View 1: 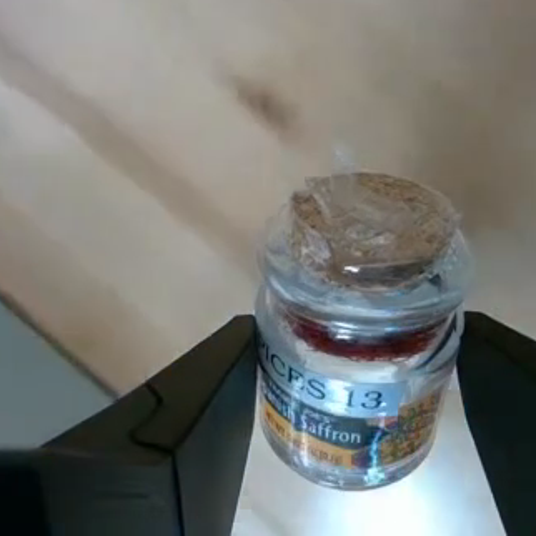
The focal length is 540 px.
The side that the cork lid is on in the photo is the right.
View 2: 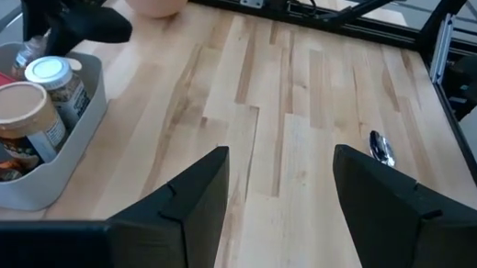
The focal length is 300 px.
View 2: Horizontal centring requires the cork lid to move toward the right.
